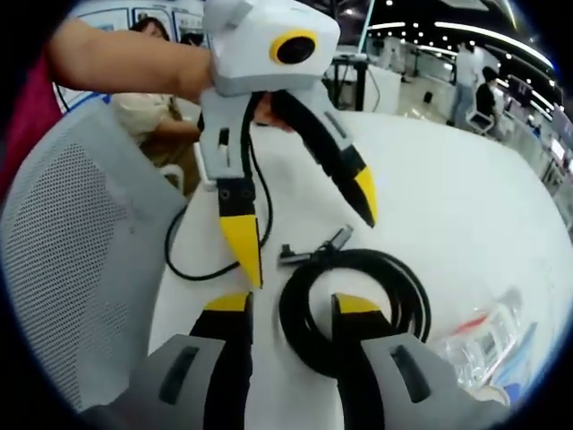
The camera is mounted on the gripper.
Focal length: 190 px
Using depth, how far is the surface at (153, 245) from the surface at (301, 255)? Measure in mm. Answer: Looks like 151 millimetres.
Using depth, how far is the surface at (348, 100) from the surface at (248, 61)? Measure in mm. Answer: Looks like 1977 millimetres.
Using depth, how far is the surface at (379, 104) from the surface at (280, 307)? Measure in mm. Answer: Looks like 1942 millimetres.
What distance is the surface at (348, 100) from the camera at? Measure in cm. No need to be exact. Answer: Maybe 164 centimetres.
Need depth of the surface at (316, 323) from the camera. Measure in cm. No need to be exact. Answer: Its depth is about 12 centimetres.
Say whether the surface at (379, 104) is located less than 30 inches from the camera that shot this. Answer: No.
